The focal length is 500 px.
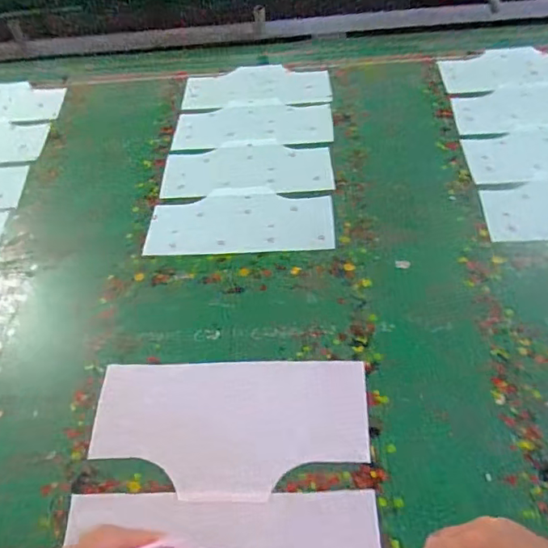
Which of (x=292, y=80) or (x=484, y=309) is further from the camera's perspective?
(x=292, y=80)

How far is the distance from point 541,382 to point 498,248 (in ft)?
0.67

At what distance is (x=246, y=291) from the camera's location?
69.9cm

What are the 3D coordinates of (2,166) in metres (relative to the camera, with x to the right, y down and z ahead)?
(-0.483, -0.192, 0.888)

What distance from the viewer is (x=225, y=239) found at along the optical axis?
0.76 meters

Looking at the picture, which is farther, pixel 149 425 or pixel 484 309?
pixel 484 309

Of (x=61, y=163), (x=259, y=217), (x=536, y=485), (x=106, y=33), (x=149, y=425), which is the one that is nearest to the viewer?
(x=536, y=485)

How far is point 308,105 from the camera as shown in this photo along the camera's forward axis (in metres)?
0.93

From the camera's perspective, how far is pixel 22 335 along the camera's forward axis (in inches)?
27.61

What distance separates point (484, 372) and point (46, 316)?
1.941 feet

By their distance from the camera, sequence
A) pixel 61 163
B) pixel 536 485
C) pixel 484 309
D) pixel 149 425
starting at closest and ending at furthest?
pixel 536 485 → pixel 149 425 → pixel 484 309 → pixel 61 163

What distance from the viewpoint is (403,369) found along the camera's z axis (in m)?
0.62

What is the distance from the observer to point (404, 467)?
1.807 feet

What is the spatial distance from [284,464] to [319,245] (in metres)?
0.31

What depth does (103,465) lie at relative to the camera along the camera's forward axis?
0.58 m

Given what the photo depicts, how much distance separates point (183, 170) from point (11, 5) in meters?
0.96

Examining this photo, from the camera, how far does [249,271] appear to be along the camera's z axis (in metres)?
0.72

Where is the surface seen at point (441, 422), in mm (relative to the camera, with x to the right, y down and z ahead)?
(193, 170, 575)

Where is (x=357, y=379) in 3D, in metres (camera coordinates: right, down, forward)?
(0.102, 0.128, 0.609)

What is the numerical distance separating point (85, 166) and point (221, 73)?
1.137 ft

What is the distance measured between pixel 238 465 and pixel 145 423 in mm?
124

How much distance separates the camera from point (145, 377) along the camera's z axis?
2.023ft

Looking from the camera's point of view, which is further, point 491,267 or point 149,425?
point 491,267
